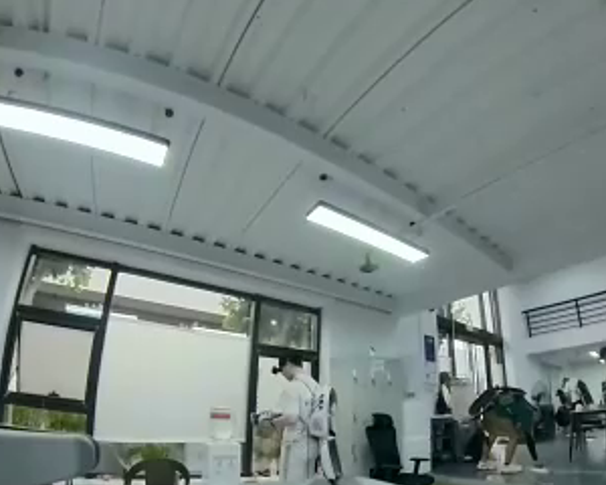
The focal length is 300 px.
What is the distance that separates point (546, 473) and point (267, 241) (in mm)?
4232

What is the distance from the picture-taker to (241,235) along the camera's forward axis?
3.154 meters

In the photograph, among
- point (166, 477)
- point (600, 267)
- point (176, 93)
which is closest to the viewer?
point (176, 93)

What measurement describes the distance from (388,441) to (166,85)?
3471mm

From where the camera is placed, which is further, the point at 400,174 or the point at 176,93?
the point at 400,174

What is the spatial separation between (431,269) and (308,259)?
1501 millimetres

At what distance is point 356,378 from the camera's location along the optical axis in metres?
3.102

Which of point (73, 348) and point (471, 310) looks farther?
point (471, 310)

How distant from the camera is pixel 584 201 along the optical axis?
2.079m

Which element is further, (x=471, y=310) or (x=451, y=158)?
(x=471, y=310)

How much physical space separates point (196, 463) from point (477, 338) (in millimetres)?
4633

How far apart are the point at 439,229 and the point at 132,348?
10.367 feet

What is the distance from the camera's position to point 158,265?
3.228m

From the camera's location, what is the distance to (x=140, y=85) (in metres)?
1.518

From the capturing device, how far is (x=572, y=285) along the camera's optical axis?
368.2cm

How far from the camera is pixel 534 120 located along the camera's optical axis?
1624 millimetres

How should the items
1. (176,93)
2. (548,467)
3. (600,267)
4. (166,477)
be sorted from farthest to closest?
1. (600,267)
2. (548,467)
3. (166,477)
4. (176,93)

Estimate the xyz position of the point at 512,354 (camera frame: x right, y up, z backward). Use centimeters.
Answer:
(334.8, -162.8, -396.2)

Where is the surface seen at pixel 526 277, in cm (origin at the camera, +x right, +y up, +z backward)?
(251.1, -27.5, -294.2)

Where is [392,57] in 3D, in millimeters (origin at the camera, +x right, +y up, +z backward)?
(434, 973, -1507)

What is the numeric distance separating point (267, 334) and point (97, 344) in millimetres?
1880

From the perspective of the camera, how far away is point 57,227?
2646mm

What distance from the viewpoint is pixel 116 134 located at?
5.144 feet
